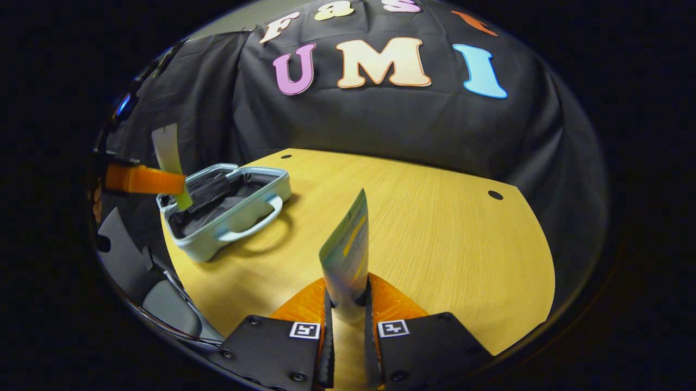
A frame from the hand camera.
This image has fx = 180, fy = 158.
Question: Need depth of the surface at (254, 178) from the camera. In centimetres, please. Tell me briefly.
Answer: 48.8 cm.

Question: please estimate depth for the suitcase near (231, 213)
In centimetres, please. Tell me briefly.
Answer: Looks like 29.3 cm.

Question: ok so the surface at (361, 128) and the surface at (386, 78), which one is further away from the camera in this shot
Tell me briefly.
Answer: I think the surface at (361, 128).

Question: depth from camera for the surface at (486, 239)
In centimetres, please. Tell me briefly.
Answer: Around 28.4 cm.

